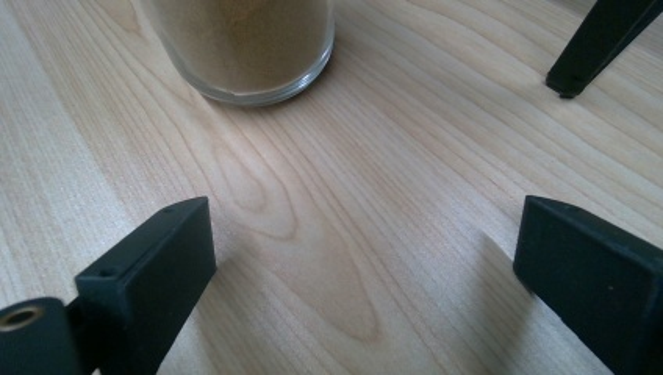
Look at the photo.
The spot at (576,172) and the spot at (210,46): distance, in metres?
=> roughly 0.152 metres
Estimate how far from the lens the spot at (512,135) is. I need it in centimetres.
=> The spot at (512,135) sits about 14.8 centimetres away.
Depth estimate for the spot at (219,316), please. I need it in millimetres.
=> 112 millimetres from the camera.
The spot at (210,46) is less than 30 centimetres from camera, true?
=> Yep
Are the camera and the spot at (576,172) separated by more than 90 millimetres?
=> Yep
